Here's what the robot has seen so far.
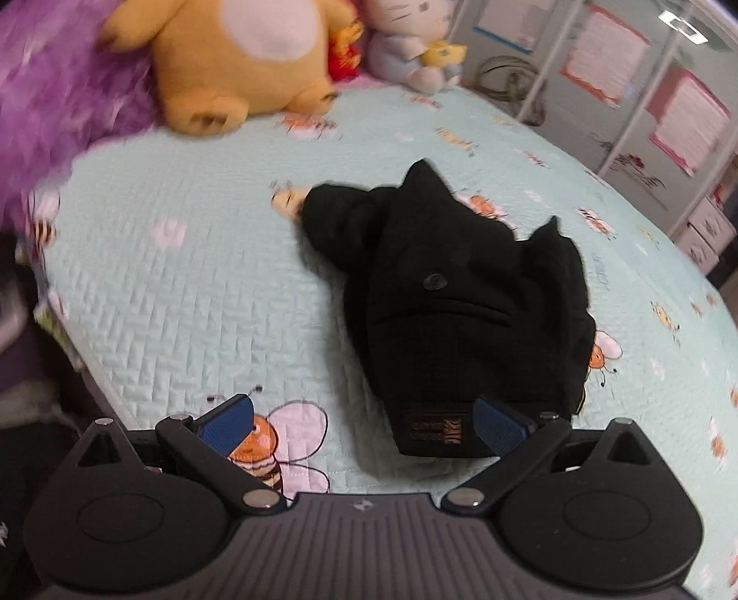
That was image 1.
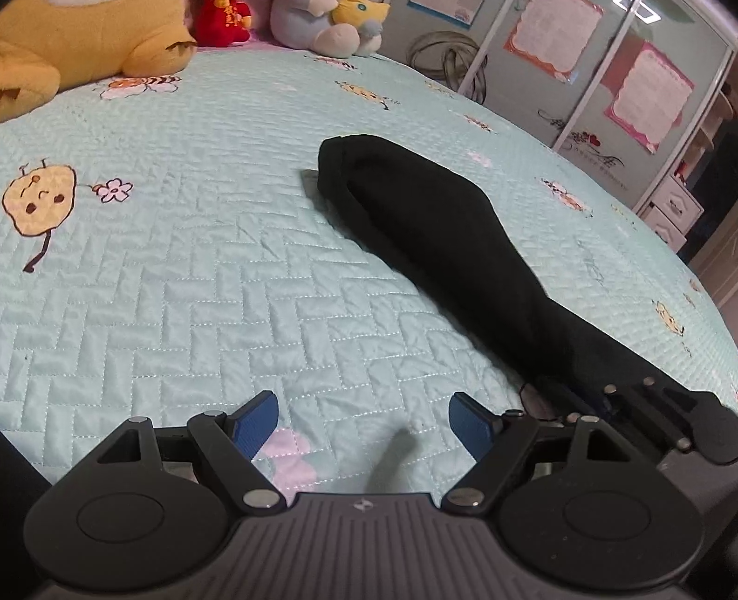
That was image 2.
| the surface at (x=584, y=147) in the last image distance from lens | 176.7 cm |
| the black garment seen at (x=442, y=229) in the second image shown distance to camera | 25.6 cm |
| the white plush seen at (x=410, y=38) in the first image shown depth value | 98.8 cm |
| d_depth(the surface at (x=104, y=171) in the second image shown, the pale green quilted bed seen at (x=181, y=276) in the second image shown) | 3.3 cm |
